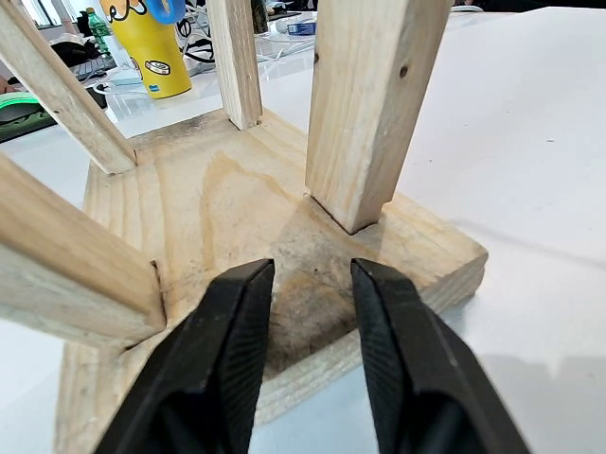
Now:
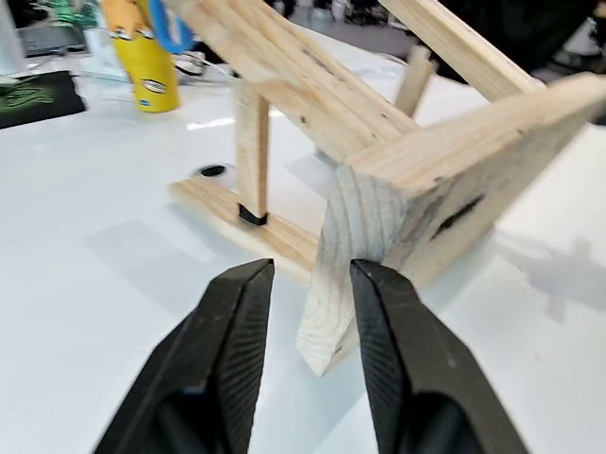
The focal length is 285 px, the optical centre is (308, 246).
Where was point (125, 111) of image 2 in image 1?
[137, 101]
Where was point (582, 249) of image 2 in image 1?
out of view
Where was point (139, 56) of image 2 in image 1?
[138, 36]
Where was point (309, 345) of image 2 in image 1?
hidden
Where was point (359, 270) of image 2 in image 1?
on the gripper
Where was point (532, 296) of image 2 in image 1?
out of view
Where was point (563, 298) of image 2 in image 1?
out of view
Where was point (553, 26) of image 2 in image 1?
out of view
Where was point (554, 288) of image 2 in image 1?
out of view
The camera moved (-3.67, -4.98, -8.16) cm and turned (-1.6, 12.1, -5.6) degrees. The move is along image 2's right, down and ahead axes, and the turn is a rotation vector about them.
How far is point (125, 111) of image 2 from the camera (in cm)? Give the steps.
Same point in image 1: (137, 101)
Lens distortion: small
With the camera's turn undone = (137, 101) rotated by (1.6, -12.1, 5.6) degrees = (57, 43)
Shift in x = 57 − 125 = -68 px
Pixels from centre = 57 − 308 = -251 px
Depth = (focal length × move right − pixels from centre × move ahead) ÷ shift = (285 × (-3.67) − (-251) × (-8.16)) ÷ (-68) = (-1045.95 − 2048.16) ÷ (-68) = -3094.11 ÷ (-68) = 45.5 cm
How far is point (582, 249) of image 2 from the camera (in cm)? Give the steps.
Same point in image 1: out of view, so can't triangulate
Depth by eye ≈ 28.9 cm
